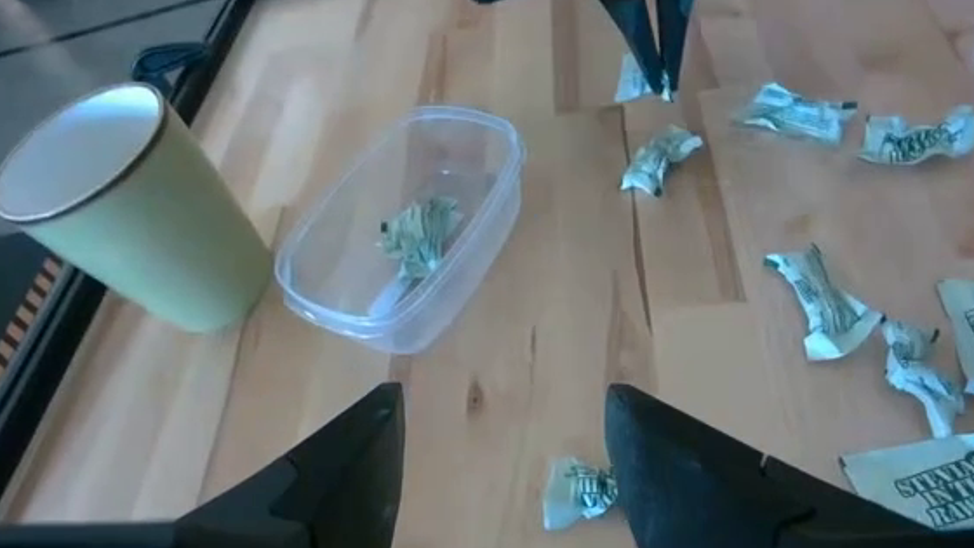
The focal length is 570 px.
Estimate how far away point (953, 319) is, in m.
0.23
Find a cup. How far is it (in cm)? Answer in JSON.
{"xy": [122, 211], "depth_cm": 25.8}
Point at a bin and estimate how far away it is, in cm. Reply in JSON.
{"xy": [414, 183], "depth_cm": 35.9}
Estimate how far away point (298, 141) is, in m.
0.43
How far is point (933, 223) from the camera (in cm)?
25.4
